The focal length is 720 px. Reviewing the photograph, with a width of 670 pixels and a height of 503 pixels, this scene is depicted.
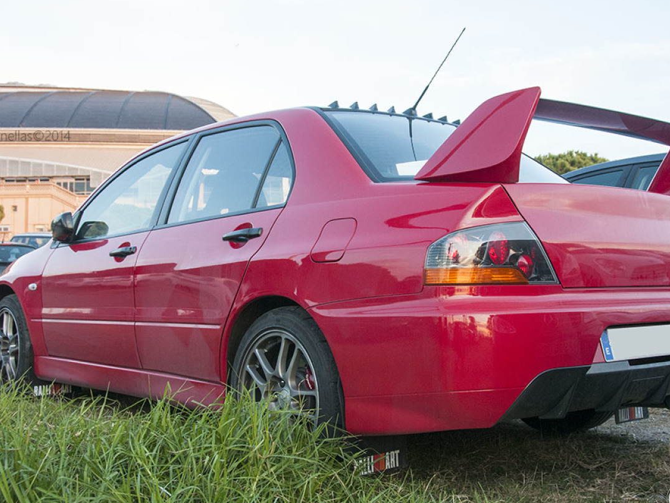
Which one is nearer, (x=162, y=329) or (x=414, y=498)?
(x=414, y=498)

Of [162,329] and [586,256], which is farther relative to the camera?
[162,329]

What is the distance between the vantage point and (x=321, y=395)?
102 inches

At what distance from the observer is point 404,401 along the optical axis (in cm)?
237

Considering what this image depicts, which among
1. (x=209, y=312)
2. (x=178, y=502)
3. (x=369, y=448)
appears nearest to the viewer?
(x=178, y=502)

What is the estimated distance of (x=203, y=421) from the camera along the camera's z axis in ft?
8.46

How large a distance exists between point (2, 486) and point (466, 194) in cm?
165

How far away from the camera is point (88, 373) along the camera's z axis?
4117 millimetres

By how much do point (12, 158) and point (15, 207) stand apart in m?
16.3

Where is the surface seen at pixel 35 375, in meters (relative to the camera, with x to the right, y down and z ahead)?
(-1.92, 0.79, 4.70)

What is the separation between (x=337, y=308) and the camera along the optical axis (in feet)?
8.36

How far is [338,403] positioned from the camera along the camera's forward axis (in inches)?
101

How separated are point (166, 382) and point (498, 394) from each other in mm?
1817

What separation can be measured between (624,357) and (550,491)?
2.12ft

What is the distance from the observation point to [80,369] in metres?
4.19

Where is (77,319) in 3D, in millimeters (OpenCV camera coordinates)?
(-1463, 385, 4167)

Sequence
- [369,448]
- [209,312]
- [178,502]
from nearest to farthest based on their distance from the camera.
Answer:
[178,502], [369,448], [209,312]

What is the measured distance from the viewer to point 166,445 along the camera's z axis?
2469 millimetres

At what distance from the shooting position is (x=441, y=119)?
151 inches

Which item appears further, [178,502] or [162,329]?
[162,329]

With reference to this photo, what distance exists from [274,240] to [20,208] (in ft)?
220

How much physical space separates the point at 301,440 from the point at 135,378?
1.49 metres

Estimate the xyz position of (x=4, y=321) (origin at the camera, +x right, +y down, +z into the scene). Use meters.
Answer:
(-2.26, 0.48, 5.02)
